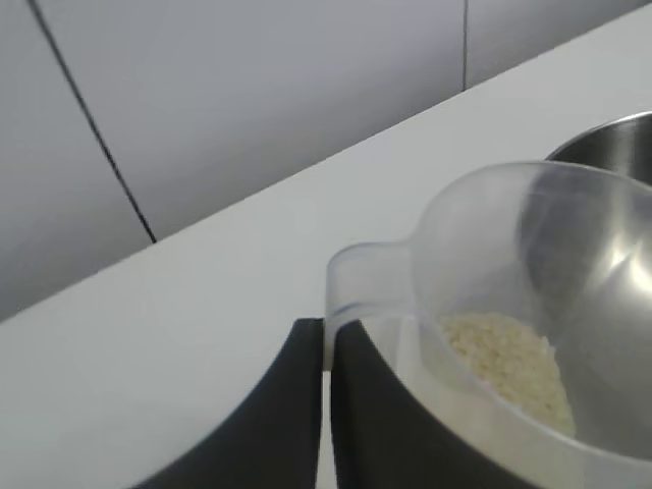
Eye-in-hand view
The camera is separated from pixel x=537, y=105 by forty-seven centimetres.
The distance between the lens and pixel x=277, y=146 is fifty-two centimetres.
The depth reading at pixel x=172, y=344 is thirty-six centimetres.
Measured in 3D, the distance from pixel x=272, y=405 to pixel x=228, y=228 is thirty-seven centimetres.
